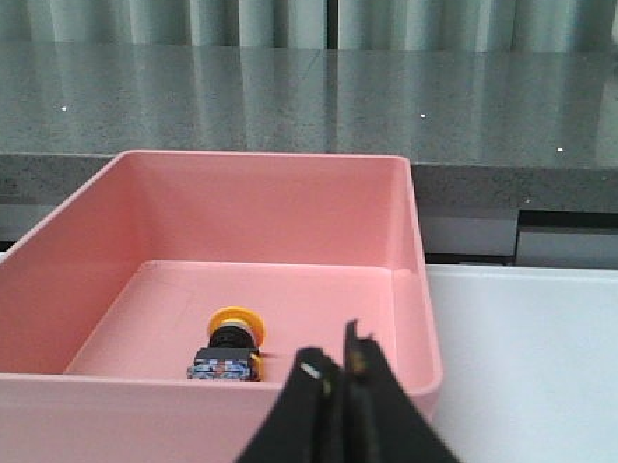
The estimated depth of the pink bin at (389,224) from the camera is 57 cm.
Between the point at (217,188) and the button at (230,348), the one that comes first in depth is the button at (230,348).
The distance from the camera to the point at (552,265) is 61 cm.
The point at (603,364) sits 47 cm from the camera.
In the depth comparison of the point at (341,397) and the point at (497,24), the closer one is the point at (341,397).
The actual distance between the point at (399,335) and the button at (230,348) is close to 11 cm.
From the lens, the point at (399,335) is about 46 cm away.
The point at (552,265) lies at a distance from the pink bin at (389,224) of about 16 cm.
